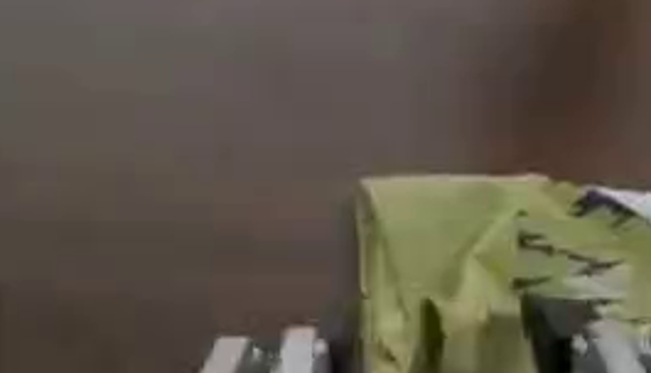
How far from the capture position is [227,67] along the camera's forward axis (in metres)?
0.379

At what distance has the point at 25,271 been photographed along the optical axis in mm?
287

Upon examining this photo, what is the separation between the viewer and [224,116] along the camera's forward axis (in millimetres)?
355

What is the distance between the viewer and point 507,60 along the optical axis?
16.08 inches

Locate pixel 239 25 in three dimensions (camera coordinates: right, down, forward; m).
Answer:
(-0.042, -0.081, 0.405)

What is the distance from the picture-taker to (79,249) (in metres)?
0.296

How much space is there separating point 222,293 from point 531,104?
0.594ft

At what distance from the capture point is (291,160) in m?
0.338

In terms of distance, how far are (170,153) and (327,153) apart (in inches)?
2.52

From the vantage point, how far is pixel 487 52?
1.346ft

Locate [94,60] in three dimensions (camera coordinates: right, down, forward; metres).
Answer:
(-0.103, -0.058, 0.374)

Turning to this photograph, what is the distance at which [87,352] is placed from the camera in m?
0.267

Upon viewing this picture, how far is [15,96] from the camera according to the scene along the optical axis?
351 millimetres

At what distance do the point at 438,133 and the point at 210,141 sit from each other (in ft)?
0.328

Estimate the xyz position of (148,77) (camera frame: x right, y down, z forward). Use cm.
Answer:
(-7.8, -4.9, 36.9)

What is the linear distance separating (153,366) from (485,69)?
22.1 centimetres
